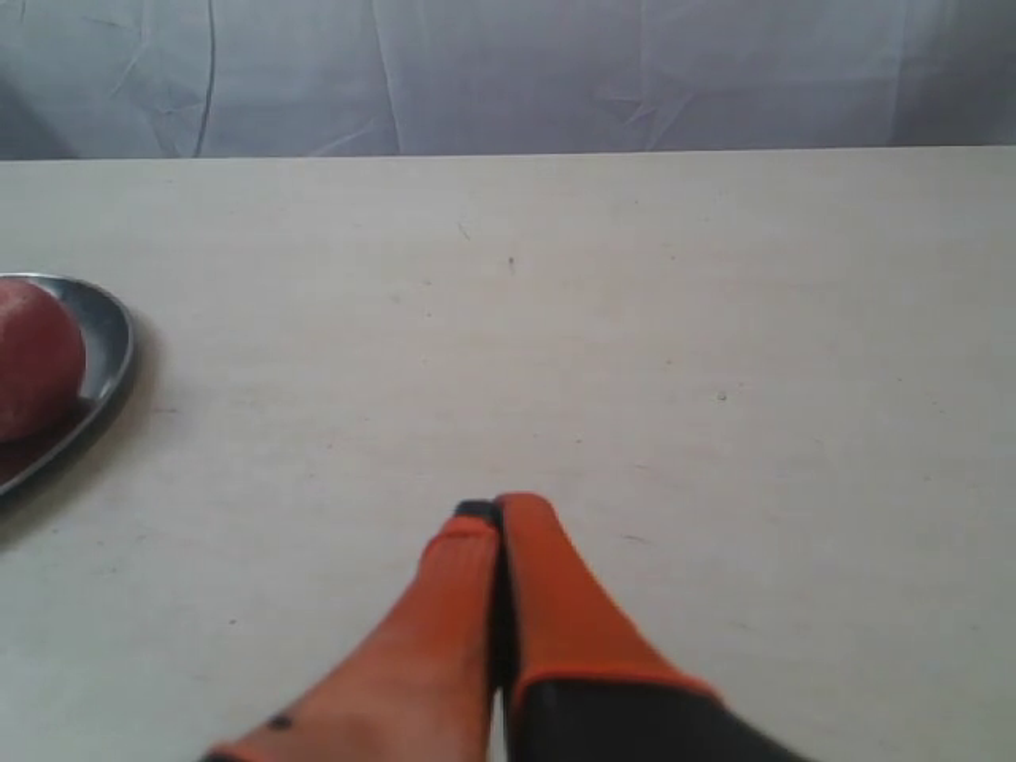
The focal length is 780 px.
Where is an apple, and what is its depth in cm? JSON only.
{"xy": [40, 334], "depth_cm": 38.5}
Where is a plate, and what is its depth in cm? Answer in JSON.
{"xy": [103, 318], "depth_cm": 47.0}
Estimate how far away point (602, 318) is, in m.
0.460
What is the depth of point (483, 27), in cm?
70.4
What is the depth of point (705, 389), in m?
0.401
